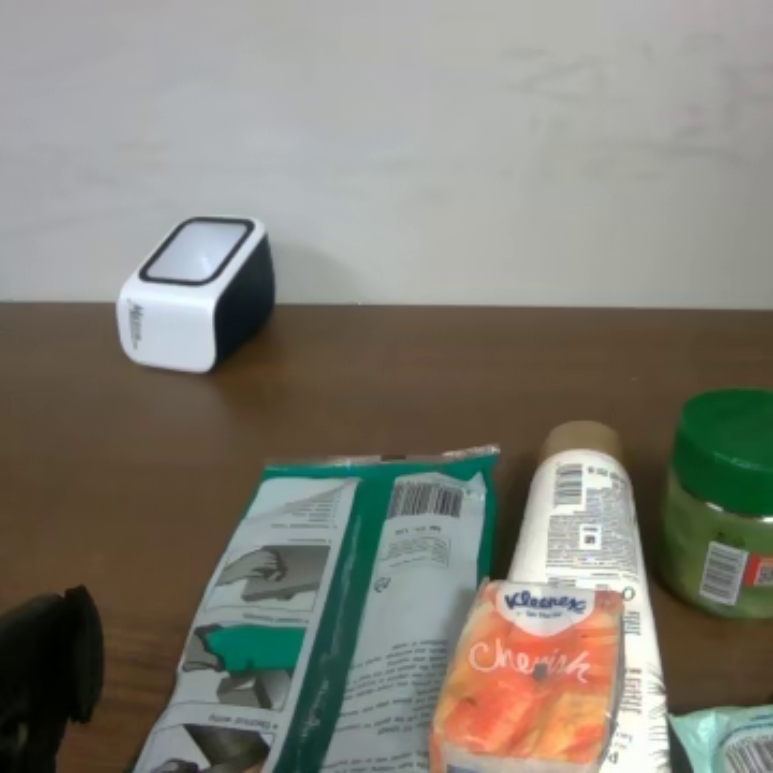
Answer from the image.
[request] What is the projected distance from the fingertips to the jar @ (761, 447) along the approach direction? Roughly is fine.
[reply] 17 centimeters.
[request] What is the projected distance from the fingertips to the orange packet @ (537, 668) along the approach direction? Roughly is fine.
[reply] 10 centimeters.
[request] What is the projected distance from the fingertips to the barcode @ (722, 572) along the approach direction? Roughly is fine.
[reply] 16 centimeters.
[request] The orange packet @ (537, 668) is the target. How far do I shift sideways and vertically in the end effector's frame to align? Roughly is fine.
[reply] Right: 4 centimeters, then down: 11 centimeters.
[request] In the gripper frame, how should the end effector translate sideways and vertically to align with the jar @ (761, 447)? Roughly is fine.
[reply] Right: 13 centimeters, then down: 7 centimeters.
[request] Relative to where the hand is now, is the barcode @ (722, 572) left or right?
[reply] Right.
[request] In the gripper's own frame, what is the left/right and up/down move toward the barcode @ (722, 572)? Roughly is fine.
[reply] Right: 13 centimeters, then down: 12 centimeters.
